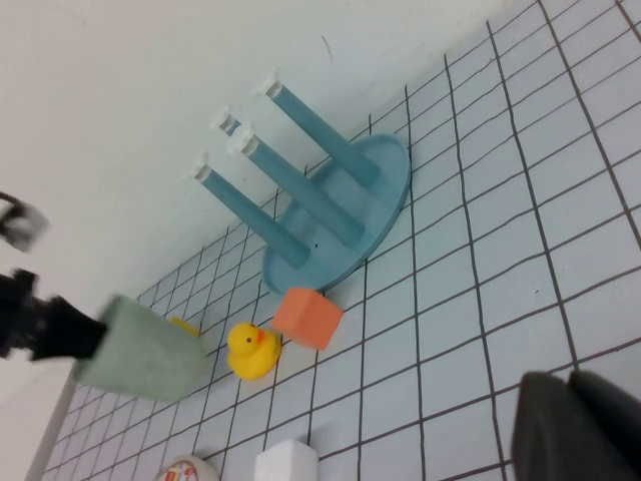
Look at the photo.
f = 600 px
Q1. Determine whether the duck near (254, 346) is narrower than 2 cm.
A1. no

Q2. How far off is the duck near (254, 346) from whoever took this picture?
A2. That's 44.3 cm.

